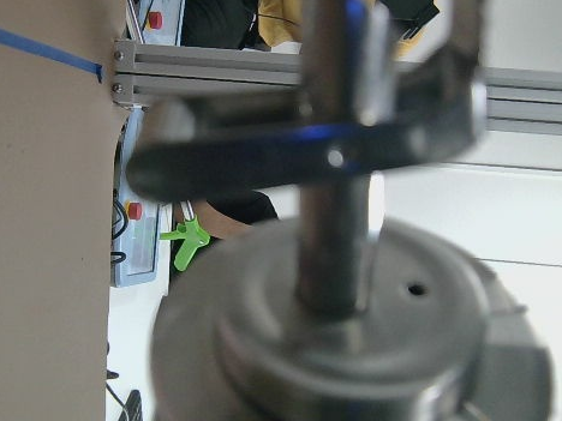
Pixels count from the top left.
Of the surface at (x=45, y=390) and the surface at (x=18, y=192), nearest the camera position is the surface at (x=18, y=192).
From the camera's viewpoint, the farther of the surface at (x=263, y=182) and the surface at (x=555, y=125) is the surface at (x=555, y=125).
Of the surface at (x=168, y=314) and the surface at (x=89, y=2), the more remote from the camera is the surface at (x=89, y=2).
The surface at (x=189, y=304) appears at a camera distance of 0.141 m.
